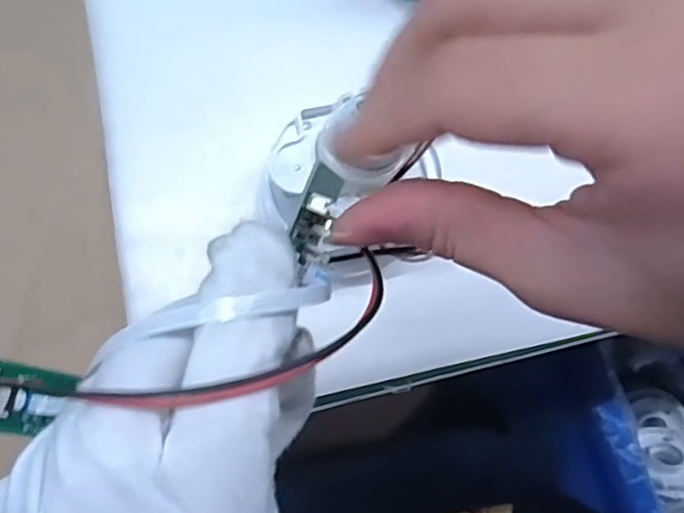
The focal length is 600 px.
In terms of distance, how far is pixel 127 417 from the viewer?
0.109m

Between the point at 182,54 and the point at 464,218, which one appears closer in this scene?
the point at 464,218

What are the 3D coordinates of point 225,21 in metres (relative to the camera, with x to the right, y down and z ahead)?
(-0.059, -0.116, 0.284)

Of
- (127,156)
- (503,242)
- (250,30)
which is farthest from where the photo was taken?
(250,30)

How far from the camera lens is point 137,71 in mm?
266

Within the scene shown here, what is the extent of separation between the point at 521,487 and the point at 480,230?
30.9 cm

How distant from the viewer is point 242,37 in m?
0.286

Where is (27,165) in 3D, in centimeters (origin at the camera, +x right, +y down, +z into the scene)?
(-23.7, -6.9, 41.2)

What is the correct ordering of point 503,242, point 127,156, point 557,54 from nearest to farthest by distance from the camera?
point 557,54, point 503,242, point 127,156

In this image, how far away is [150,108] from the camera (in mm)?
267

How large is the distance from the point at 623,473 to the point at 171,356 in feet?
1.439

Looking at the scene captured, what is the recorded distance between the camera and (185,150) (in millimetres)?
276

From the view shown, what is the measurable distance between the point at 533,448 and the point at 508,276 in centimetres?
35.8

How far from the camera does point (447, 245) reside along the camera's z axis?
13.1 cm

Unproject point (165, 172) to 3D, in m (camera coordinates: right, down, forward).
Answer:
(-0.084, -0.040, 0.270)

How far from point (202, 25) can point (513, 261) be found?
215mm

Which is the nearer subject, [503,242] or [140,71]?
[503,242]

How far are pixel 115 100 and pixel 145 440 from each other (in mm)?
198

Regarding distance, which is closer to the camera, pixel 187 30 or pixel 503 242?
pixel 503 242

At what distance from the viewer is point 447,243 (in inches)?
5.14

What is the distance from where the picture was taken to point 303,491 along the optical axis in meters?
0.401

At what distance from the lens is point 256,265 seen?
0.125m

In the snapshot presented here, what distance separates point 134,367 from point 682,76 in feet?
0.330
